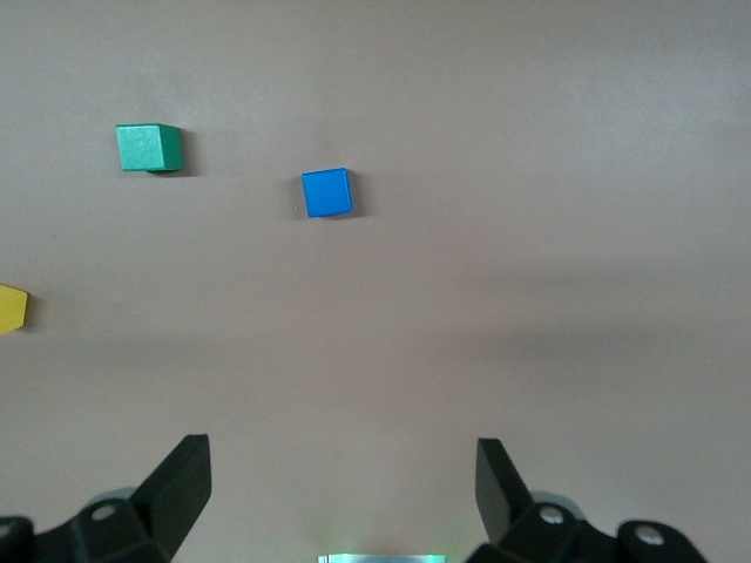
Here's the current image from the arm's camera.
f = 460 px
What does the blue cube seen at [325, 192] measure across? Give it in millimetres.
52

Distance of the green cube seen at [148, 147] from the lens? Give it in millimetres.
494

